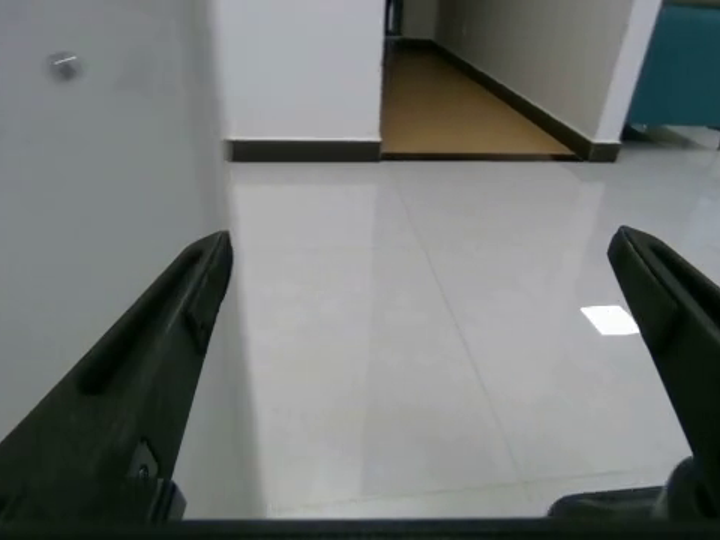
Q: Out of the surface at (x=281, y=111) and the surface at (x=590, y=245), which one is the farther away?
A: The surface at (x=281, y=111) is more distant.
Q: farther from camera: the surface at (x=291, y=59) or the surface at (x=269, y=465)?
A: The surface at (x=291, y=59) is the more distant one.
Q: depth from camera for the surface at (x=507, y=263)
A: The depth is 119 cm.
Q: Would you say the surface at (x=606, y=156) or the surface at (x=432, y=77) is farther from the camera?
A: The surface at (x=432, y=77), by depth.
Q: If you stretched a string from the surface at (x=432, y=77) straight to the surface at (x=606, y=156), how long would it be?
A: Close to 123 cm.
